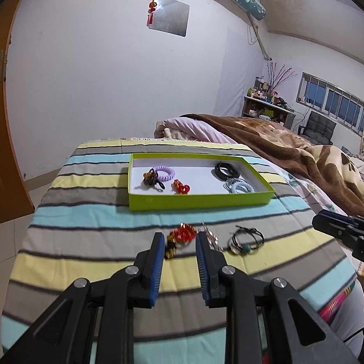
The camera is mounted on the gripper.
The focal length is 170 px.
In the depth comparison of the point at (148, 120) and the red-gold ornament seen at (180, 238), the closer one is the red-gold ornament seen at (180, 238).
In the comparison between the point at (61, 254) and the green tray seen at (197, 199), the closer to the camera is the point at (61, 254).
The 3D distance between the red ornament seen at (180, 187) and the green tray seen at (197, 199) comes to 5 centimetres.
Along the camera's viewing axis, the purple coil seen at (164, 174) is 37 centimetres out.
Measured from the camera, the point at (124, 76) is 109 centimetres away.
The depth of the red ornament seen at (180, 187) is 31 centimetres.
